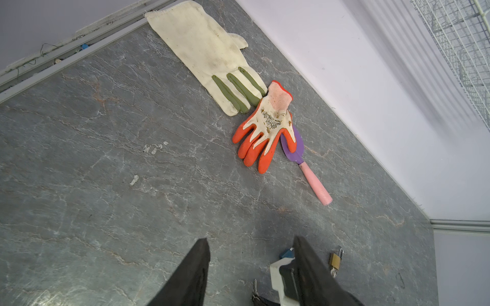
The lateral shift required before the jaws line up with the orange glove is five centimetres to the right.
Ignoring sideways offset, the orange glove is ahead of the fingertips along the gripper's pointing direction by thirty-one centimetres.
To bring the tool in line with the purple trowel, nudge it right.
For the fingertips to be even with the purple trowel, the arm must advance thirty centimetres.
